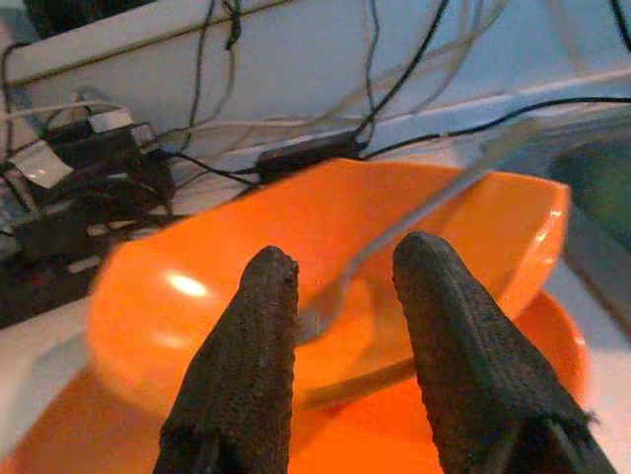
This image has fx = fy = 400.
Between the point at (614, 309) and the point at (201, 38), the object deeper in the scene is the point at (201, 38).
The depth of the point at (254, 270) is 3.7 inches.
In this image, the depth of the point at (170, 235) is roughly 9.6 inches.
